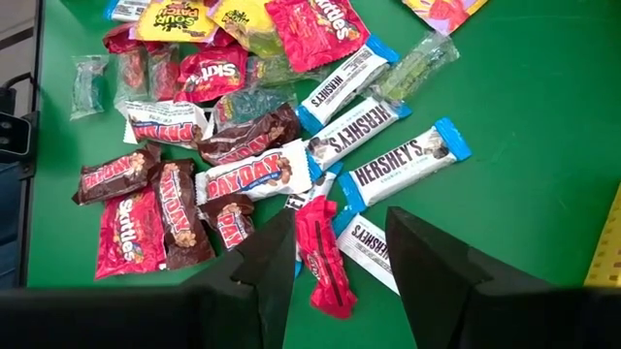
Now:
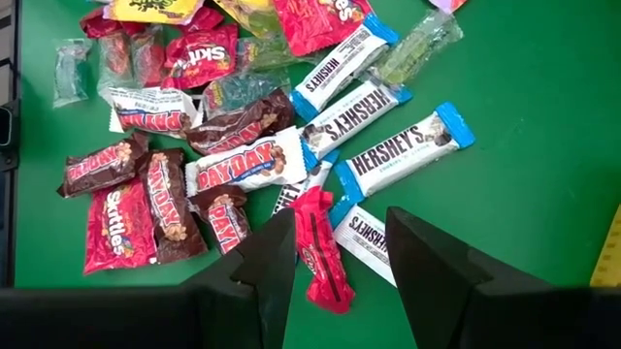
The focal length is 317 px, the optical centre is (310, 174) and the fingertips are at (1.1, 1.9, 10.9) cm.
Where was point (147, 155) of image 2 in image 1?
[160, 165]
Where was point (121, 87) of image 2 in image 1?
[136, 101]
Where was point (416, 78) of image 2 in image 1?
[415, 95]
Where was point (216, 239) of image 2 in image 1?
[224, 246]
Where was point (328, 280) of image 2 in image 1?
[331, 285]
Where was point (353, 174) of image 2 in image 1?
[356, 185]
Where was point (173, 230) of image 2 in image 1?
[183, 236]
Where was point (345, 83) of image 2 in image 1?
[349, 99]
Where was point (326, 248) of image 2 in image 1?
[330, 255]
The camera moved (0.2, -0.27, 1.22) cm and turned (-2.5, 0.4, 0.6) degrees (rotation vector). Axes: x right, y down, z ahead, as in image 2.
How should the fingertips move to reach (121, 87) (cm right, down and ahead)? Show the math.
Same point in image 1: (136, 101)
Lens distortion: small
With the camera's turn undone = (136, 101) rotated by (2.5, -0.4, -0.6) degrees = (130, 88)
Parallax in x = 130 - 121 = 9 px, too small to triangulate
Estimated depth: about 28.2 cm
Right of the camera = (x - centre x) * depth / focal length = (121 - 310) * 28.2 / 317 = -16.8 cm
Down from the camera = (y - centre y) * depth / focal length = (87 - 174) * 28.2 / 317 = -7.7 cm
Offset = (right, down, depth) - fingertips = (-16.8, -7.7, 28.2) - (1.1, 1.9, 10.9) = (-17.9, -9.6, 17.3) cm
Between the fingers? no
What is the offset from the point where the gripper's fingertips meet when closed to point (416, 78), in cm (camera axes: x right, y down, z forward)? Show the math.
Same point in image 1: (415, 95)
Lens distortion: small
With the camera's turn undone = (415, 95) rotated by (2.5, -0.4, -0.6) degrees = (413, 79)
Parallax in x = 413 - 416 = -3 px, too small to triangulate
Estimated depth: about 23.4 cm
Right of the camera = (x - centre x) * depth / focal length = (416 - 310) * 23.4 / 317 = 7.8 cm
Down from the camera = (y - centre y) * depth / focal length = (78 - 174) * 23.4 / 317 = -7.1 cm
Offset = (right, down, depth) - fingertips = (7.8, -7.1, 23.4) - (1.1, 1.9, 10.9) = (6.7, -9.0, 12.5) cm
Between the fingers? no
